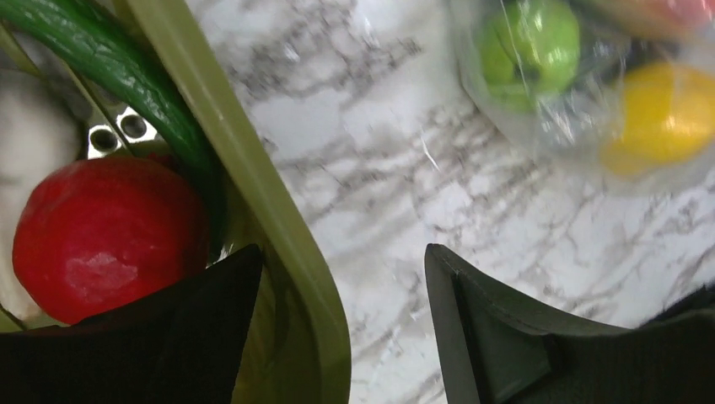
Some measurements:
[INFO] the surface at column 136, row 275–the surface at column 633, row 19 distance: 0.28 m
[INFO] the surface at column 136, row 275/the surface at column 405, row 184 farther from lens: the surface at column 405, row 184
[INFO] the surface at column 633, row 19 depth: 0.21 m
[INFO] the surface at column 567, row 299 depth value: 0.37 m
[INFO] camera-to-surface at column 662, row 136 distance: 0.22 m
